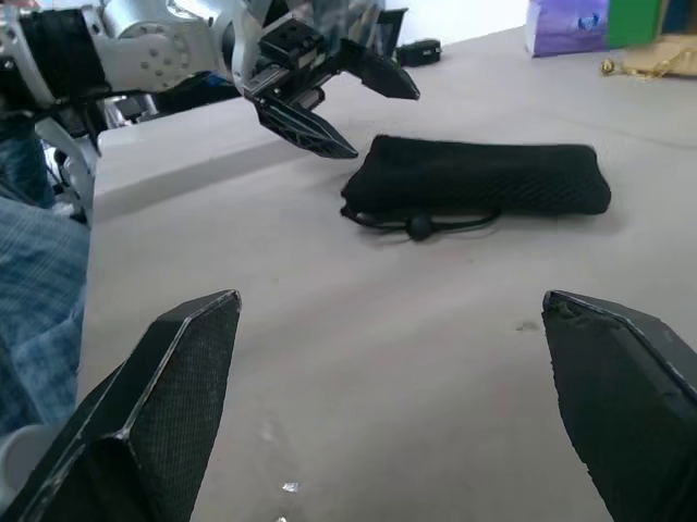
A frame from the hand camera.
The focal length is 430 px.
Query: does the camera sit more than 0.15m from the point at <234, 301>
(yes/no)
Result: no
